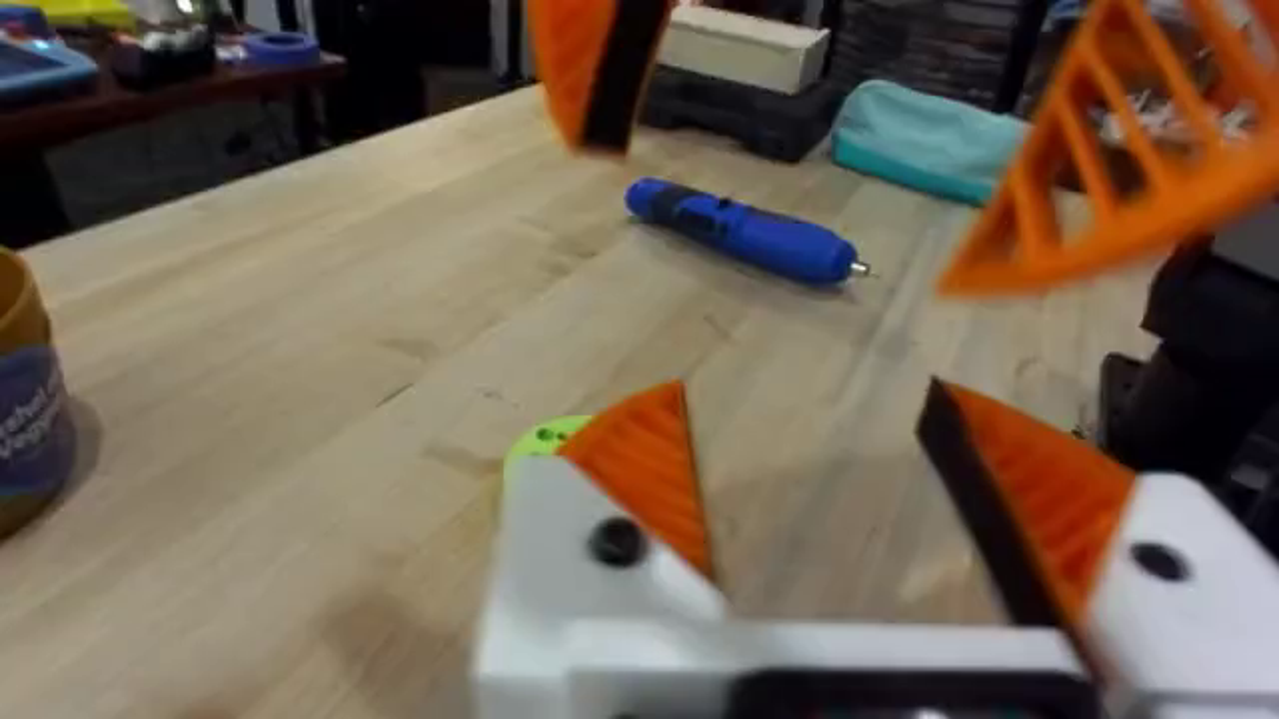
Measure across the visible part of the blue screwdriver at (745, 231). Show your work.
True size ~ 4.3 cm
Edges: (736, 260), (753, 209)
Size in the image = sqrt((753 - 736)**2 + (260 - 209)**2) = 54 px
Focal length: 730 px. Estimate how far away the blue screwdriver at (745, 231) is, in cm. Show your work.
Distance from the camera = focal length * true size / size in the image = 730 * 4.3 / 54 = 58.1 cm
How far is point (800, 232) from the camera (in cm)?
56.9
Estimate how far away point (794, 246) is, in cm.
56.6
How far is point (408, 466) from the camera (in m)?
0.380
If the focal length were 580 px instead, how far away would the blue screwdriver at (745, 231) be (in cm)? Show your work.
Distance from the camera = focal length * true size / size in the image = 580 * 4.3 / 54 = 46.2 cm
